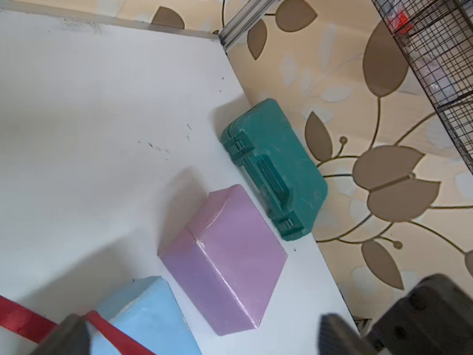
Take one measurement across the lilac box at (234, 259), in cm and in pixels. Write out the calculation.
Actual size: about 14.8 cm
Edge pixels: (187, 295), (272, 231)
Size in pixels = sqrt((272 - 187)^2 + (295 - 231)^2) = 106 px
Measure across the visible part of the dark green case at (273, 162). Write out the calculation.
Actual size: about 23.8 cm
Edge pixels: (243, 114), (313, 223)
Size in pixels = sqrt((313 - 243)^2 + (223 - 114)^2) = 130 px
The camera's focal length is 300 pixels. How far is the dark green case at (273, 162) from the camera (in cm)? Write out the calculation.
Depth = focal length * actual size / size in pixels = 300 * 23.8 / 130 = 54.9 cm
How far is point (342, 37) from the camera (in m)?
0.626
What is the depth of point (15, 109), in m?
0.355
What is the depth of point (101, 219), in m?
0.369
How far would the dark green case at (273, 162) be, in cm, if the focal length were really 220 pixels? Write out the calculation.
Depth = focal length * actual size / size in pixels = 220 * 23.8 / 130 = 40.3 cm
